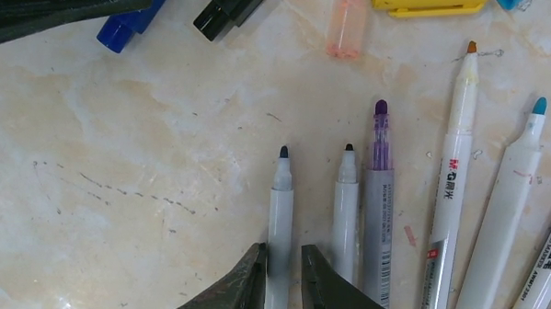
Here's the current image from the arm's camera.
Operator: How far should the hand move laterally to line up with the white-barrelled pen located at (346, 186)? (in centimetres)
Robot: 2.4 right
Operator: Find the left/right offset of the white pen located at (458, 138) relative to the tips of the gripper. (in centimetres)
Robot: 6.5 right
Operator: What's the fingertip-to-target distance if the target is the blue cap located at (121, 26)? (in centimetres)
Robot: 10.3
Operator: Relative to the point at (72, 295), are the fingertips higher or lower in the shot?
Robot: Higher.
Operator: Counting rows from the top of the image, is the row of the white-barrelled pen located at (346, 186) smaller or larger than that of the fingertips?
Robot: Smaller.
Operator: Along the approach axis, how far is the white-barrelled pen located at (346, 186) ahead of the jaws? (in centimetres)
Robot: 1.3
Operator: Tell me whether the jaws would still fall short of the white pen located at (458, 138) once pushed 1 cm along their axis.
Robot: Yes.
